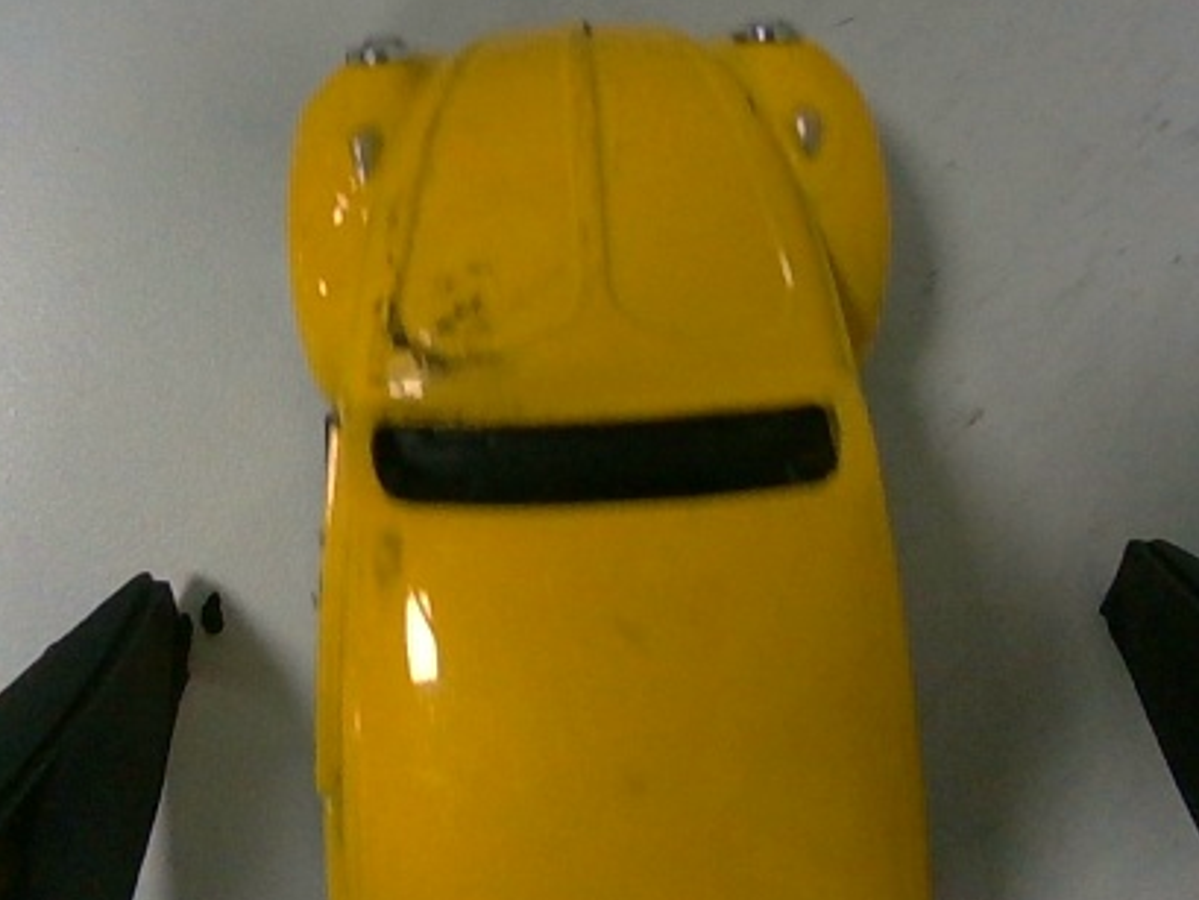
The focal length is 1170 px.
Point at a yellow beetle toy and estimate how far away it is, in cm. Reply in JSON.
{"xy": [605, 520], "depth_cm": 7.7}
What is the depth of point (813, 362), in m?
0.08
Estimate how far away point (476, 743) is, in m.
0.07
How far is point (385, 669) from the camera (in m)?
0.08
